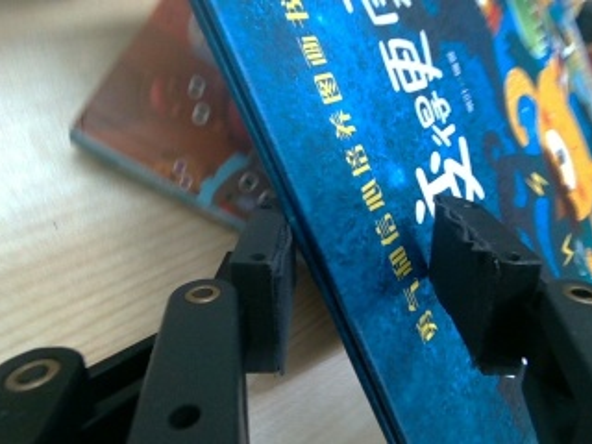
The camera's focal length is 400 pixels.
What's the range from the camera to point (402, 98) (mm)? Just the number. 137
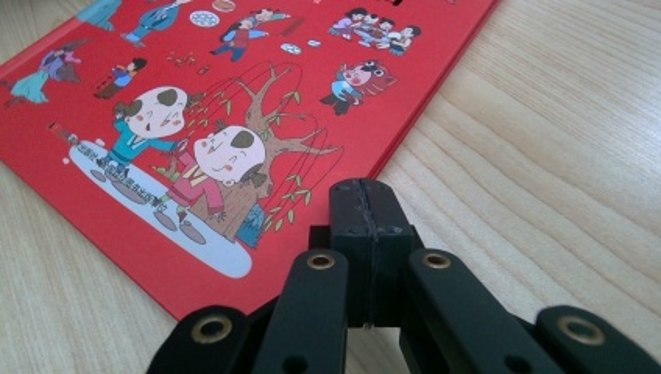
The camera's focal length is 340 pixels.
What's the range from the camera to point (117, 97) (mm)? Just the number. 147
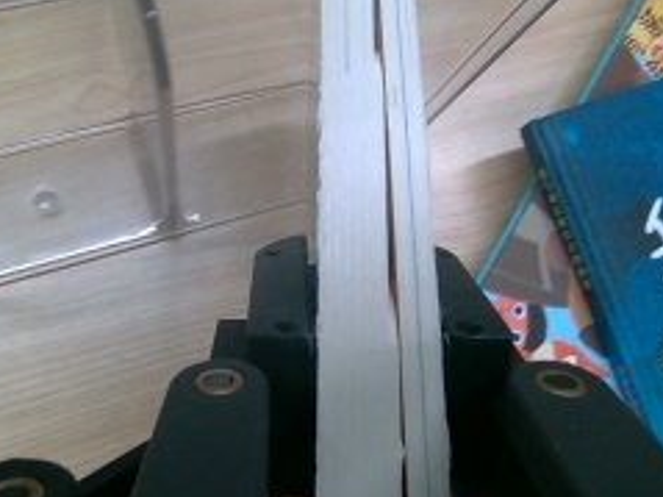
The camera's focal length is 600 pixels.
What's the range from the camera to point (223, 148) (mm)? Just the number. 229
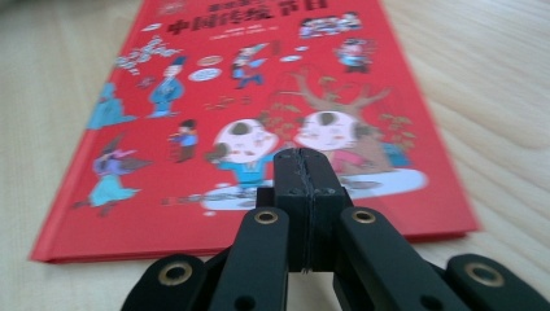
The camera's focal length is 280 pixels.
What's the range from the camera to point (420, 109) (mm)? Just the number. 125
